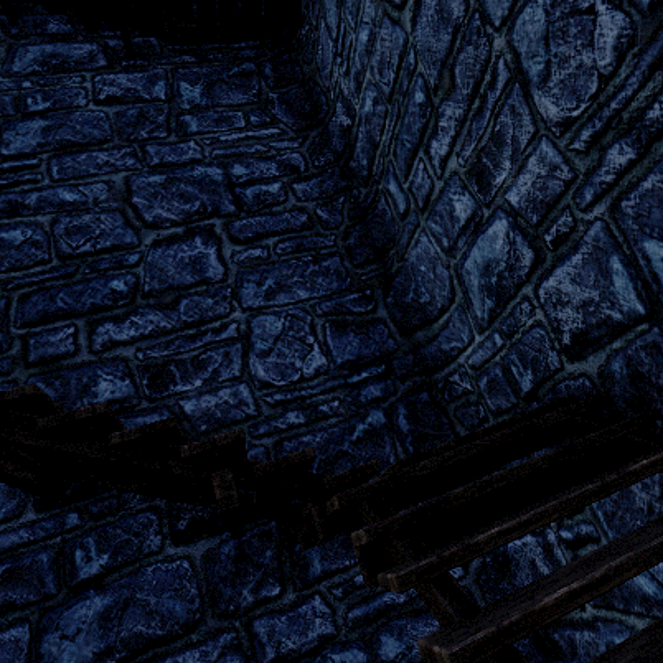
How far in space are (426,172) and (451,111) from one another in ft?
2.37

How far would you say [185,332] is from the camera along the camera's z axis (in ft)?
17.9

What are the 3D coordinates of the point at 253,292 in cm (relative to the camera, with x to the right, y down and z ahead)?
(-81, -45, 572)

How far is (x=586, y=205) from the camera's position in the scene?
282 centimetres

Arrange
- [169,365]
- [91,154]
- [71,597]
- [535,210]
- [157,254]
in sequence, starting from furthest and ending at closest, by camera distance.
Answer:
[91,154] > [157,254] > [169,365] > [71,597] > [535,210]

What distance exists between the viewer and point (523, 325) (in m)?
3.75

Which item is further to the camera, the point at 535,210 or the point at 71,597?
the point at 71,597

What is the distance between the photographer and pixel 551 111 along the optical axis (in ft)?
9.37

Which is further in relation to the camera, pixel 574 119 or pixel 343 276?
pixel 343 276

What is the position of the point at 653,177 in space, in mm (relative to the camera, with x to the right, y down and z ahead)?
(1560, -748, 2346)

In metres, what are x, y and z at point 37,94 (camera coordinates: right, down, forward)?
(-3.52, -2.89, 6.41)

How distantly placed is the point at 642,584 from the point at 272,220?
15.7ft

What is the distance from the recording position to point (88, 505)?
15.7ft

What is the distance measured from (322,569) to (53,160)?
5150 millimetres

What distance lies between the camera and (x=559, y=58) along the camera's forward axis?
105 inches

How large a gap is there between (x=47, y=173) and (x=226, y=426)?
351 centimetres

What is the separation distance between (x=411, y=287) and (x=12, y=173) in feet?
14.8

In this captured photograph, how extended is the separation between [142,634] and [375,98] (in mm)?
5064

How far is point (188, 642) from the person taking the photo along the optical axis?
4496mm

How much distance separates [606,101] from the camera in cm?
247

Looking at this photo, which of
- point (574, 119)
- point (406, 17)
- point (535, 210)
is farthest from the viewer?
point (406, 17)

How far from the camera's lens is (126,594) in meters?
4.57

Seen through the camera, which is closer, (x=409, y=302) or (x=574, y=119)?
(x=574, y=119)
